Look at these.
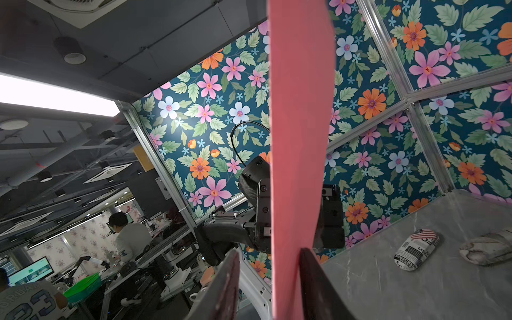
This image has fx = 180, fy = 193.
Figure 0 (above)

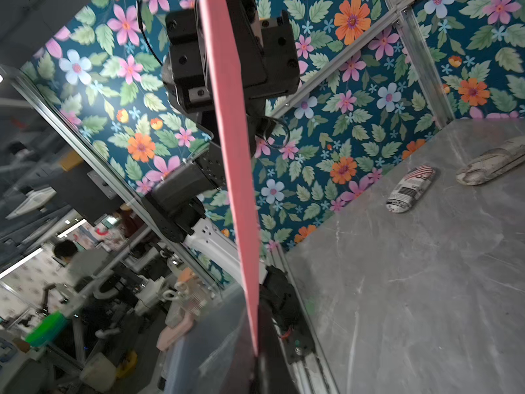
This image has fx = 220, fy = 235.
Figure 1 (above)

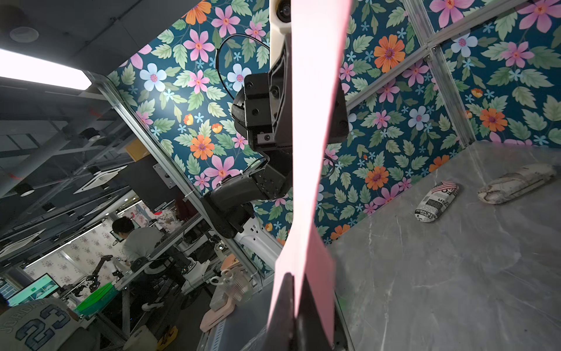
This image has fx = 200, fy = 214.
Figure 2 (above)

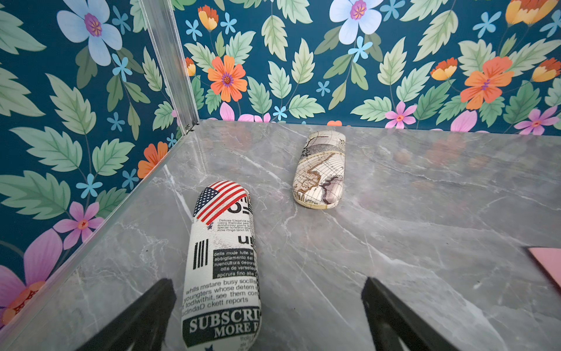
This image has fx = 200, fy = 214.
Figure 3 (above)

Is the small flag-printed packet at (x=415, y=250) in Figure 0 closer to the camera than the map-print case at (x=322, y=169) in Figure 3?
no
